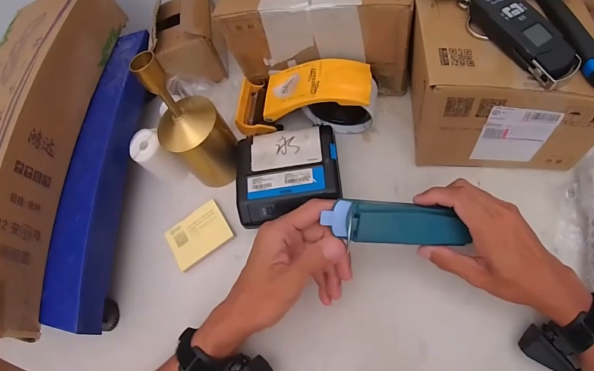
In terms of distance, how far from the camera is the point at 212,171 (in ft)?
1.400

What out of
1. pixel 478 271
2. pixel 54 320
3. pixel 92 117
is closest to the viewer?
pixel 478 271

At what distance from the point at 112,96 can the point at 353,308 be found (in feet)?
1.249

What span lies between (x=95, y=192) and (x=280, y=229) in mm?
223

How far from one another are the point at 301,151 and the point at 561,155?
0.291m

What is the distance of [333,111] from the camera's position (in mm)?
419

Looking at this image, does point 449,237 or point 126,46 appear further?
point 126,46

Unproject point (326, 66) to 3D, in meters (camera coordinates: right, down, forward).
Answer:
(0.031, -0.128, 0.379)

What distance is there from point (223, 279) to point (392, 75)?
1.008 feet

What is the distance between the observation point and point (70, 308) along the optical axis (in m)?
0.318

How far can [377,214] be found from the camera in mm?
295

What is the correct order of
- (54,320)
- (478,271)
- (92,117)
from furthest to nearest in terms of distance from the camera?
1. (92,117)
2. (54,320)
3. (478,271)

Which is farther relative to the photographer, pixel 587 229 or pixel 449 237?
pixel 587 229

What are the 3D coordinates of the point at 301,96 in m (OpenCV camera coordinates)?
(0.004, -0.094, 0.381)

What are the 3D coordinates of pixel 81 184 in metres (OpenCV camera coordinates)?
(-0.246, -0.007, 0.367)

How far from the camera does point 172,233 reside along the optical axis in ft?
1.386

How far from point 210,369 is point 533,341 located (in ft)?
1.046

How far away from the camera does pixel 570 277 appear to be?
26.1cm

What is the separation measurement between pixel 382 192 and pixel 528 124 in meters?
0.176

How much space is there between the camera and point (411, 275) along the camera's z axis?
36.1 centimetres

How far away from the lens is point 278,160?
15.03 inches

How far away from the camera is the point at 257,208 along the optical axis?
0.373m
